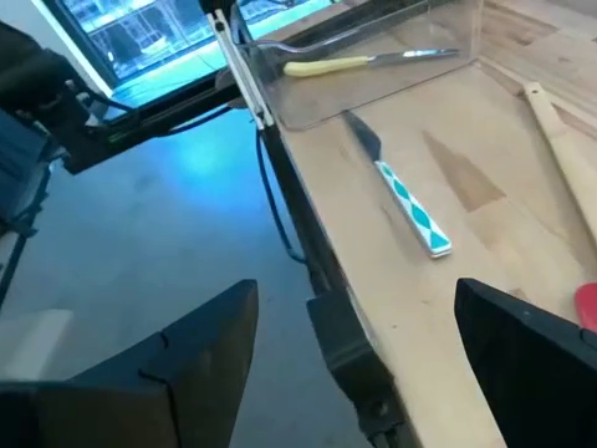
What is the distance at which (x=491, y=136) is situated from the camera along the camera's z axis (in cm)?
33.6

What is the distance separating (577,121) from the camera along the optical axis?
1.022 feet

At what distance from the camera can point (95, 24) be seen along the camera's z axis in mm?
2964

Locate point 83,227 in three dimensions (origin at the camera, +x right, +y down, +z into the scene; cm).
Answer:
(-107.0, 1.6, 208.0)

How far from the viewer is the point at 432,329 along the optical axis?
0.24 m

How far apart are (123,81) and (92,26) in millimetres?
412

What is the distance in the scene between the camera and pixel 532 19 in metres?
0.44

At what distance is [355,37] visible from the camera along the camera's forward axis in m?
0.55

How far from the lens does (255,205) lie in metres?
1.70

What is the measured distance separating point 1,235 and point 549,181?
8.894ft

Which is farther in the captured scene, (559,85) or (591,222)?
(559,85)

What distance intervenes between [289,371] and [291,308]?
20.7 cm

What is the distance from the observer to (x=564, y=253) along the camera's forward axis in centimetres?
24.4

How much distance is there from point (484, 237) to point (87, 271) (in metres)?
1.87

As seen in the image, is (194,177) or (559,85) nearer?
(559,85)

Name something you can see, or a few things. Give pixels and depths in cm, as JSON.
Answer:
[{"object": "teal-and-white-handled knife", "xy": [416, 209], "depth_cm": 29.7}]

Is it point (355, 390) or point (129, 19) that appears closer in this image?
point (355, 390)

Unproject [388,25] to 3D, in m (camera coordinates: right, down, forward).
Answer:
(0.124, -0.272, 0.545)
